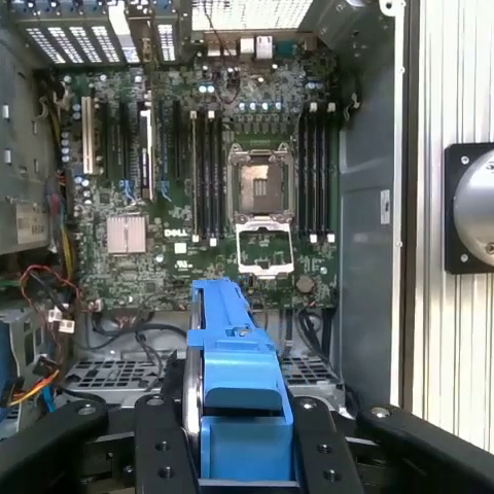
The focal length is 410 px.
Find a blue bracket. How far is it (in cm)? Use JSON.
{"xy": [244, 447], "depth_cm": 10.1}
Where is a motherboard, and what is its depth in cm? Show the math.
Pixel: (201, 164)
Edges: (74, 181), (336, 175)
Span in the image = √((336 - 74)² + (181 - 175)²) = 262 px
Physical span ≈ 30.8 cm
Distance from the camera = focal length × physical span / span in the image = 410 × 30.8 / 262 = 48.2 cm
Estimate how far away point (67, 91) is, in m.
0.468
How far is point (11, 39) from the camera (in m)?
0.365
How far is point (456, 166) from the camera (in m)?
0.498
